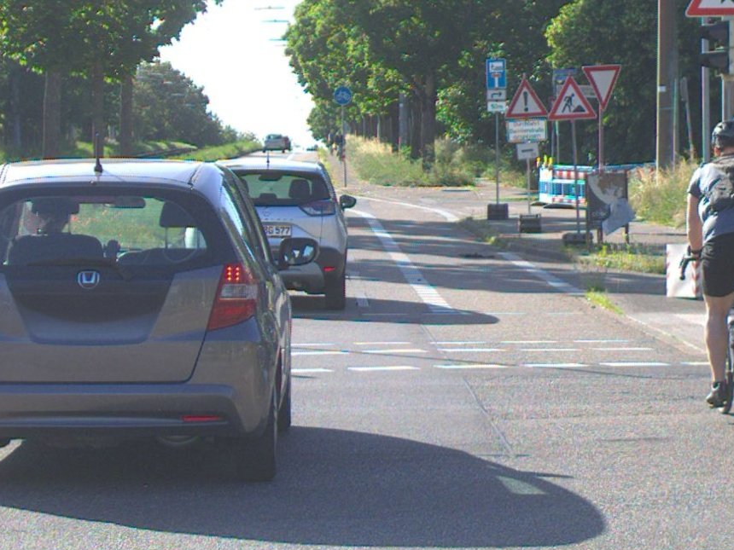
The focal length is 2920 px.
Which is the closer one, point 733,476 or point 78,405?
point 78,405

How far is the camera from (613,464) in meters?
14.3

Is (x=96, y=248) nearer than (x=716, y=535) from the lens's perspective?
No

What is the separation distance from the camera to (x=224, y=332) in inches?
502

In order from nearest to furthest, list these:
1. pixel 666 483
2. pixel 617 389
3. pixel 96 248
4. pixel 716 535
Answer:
pixel 716 535, pixel 666 483, pixel 96 248, pixel 617 389

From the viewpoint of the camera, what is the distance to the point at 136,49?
58.4 metres

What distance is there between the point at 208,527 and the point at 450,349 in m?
11.2

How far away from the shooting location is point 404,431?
15.6 meters

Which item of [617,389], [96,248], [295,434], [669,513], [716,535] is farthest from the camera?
[617,389]

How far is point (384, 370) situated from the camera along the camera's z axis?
20.3m

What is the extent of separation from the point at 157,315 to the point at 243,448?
0.96 meters

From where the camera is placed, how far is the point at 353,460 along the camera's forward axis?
565 inches

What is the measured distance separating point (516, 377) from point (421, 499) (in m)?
7.29

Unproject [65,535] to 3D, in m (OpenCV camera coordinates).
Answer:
(-1.18, 1.02, 11.51)

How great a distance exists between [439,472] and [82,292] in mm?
2088

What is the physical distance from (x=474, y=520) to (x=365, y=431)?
3752 mm

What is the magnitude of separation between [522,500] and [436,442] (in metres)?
2.54

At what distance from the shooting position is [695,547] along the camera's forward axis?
11101 mm

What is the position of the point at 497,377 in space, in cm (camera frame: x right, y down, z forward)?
(88, 69, 1985)

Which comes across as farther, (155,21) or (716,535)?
(155,21)

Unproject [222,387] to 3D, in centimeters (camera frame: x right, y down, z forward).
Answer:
(-63, 48, 1268)

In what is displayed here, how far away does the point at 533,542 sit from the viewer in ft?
36.9

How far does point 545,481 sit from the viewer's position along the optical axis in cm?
1344
